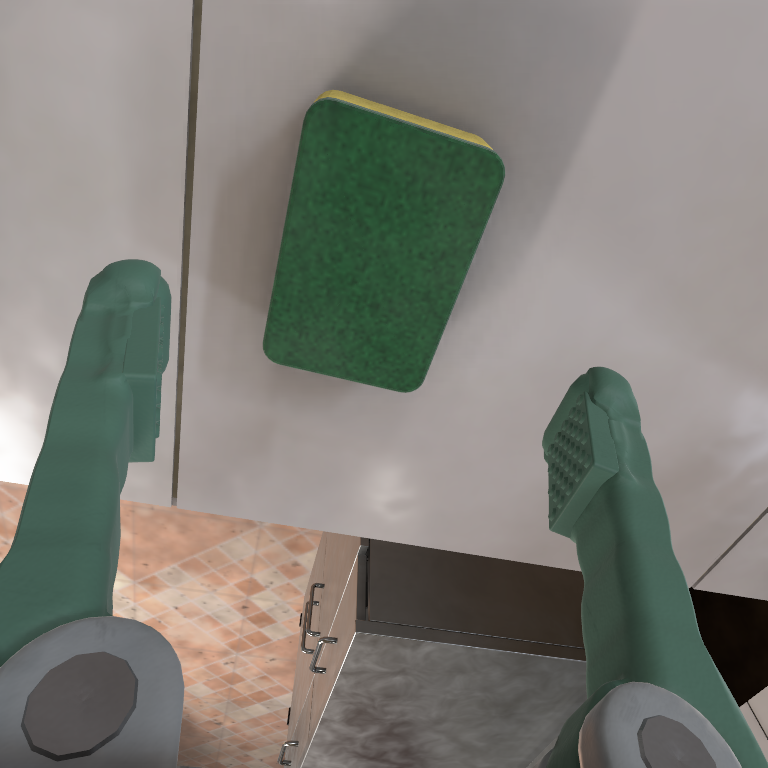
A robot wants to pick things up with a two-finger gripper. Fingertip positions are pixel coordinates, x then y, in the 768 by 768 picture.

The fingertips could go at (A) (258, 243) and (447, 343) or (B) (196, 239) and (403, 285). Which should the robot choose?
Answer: A

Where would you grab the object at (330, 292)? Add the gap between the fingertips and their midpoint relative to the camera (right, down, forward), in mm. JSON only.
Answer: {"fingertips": [[258, 214], [478, 275]], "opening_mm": 88, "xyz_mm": [-4, -53, 200]}

